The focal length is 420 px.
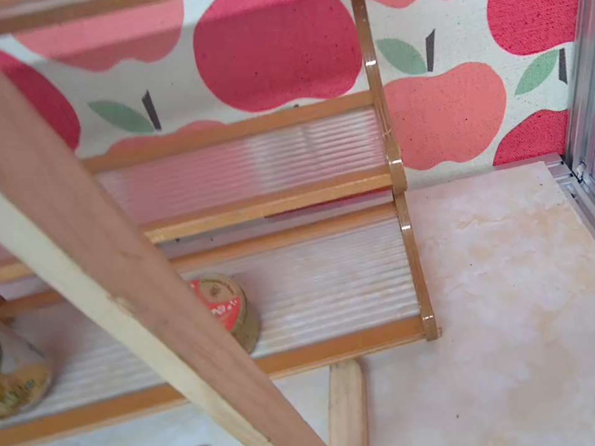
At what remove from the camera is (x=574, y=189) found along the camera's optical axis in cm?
46.8

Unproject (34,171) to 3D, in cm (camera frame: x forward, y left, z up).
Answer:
(13.5, 6.6, 1.2)

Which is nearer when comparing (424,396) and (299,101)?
(424,396)

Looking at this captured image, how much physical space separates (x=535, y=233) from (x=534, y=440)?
22.0cm

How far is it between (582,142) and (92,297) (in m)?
0.577

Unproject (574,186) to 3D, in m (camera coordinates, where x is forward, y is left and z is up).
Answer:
(0.472, -0.355, 0.046)

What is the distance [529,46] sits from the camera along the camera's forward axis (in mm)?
470

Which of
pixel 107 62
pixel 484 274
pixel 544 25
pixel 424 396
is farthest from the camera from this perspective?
pixel 107 62

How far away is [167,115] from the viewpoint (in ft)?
1.911

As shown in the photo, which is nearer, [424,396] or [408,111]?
[424,396]

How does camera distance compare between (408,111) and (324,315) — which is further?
(408,111)

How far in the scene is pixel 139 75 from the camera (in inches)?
21.92

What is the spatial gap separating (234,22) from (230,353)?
0.408 m

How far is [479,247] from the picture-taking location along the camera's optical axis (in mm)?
439

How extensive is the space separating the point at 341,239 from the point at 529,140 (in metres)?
0.298

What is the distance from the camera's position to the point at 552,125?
51.8 cm

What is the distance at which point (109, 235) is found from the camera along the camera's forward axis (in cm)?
15.4

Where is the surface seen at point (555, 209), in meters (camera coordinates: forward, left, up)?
(0.438, -0.304, 0.016)

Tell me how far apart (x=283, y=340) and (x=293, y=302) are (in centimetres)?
4.5

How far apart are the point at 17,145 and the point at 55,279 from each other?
0.035m

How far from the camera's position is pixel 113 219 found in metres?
0.158

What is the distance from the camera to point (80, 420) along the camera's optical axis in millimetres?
431

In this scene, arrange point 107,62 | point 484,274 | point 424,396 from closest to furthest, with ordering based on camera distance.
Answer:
point 424,396, point 484,274, point 107,62
